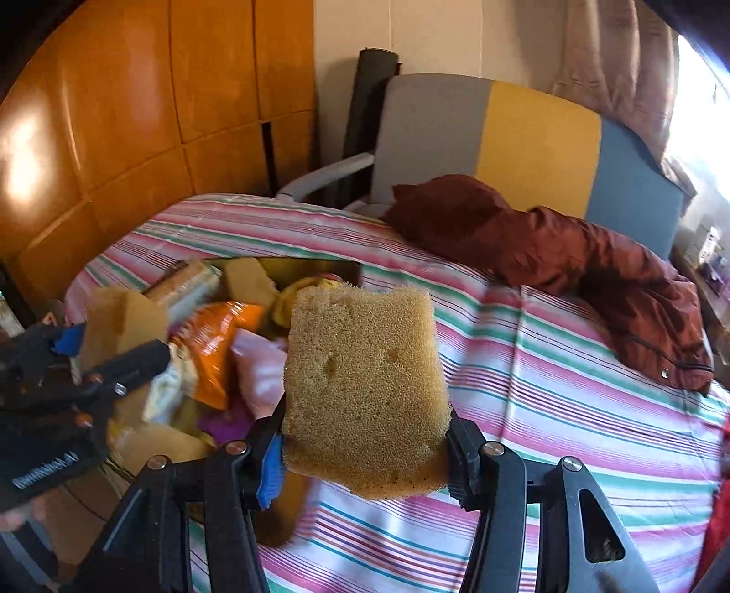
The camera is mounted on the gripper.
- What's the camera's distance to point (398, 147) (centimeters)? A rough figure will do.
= 84
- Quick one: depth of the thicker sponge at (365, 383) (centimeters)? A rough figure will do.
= 9
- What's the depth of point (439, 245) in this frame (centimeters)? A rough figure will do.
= 36
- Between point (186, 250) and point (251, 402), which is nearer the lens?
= point (251, 402)
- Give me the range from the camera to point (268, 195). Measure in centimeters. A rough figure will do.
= 115
